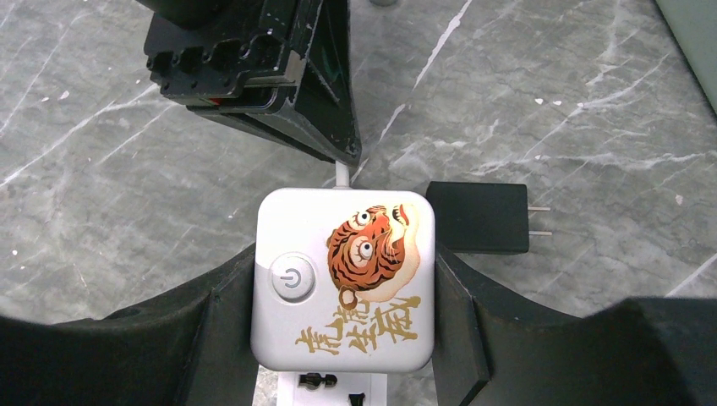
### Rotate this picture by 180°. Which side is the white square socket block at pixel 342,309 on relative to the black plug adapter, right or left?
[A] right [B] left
A

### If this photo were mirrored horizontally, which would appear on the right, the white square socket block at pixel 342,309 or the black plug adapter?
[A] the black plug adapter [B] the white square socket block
B

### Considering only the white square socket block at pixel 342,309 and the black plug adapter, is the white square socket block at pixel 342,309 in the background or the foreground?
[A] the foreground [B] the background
A

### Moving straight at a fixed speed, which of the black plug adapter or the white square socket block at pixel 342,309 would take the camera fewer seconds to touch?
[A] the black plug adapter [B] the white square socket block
B

